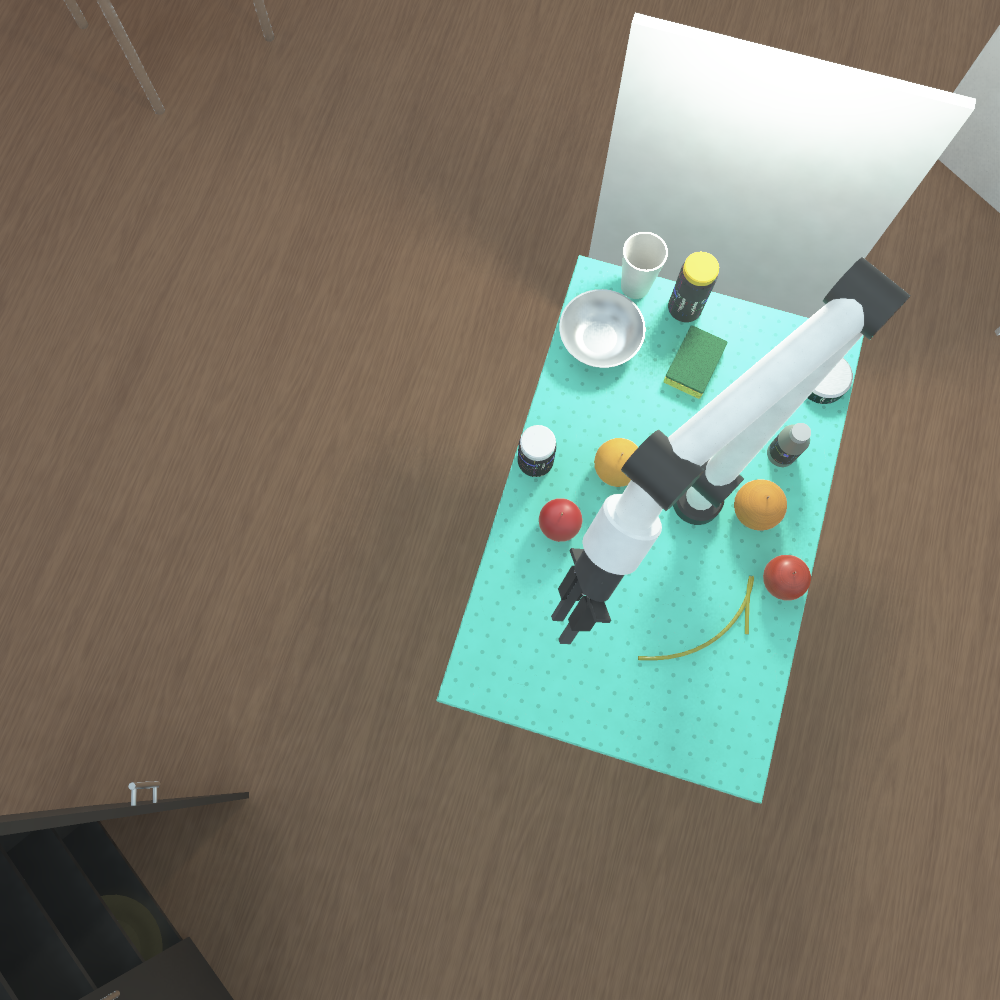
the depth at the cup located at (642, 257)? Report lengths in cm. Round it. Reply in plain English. The cup located at (642, 257) lies at roughly 157 cm from the camera.
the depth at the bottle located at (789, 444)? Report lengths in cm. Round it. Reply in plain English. The bottle located at (789, 444) lies at roughly 145 cm from the camera.
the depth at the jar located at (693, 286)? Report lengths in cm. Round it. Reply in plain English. The jar located at (693, 286) lies at roughly 148 cm from the camera.
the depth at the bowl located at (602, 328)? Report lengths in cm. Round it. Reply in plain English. The bowl located at (602, 328) lies at roughly 159 cm from the camera.
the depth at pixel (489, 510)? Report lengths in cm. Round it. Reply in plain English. Pixel (489, 510) lies at roughly 225 cm from the camera.
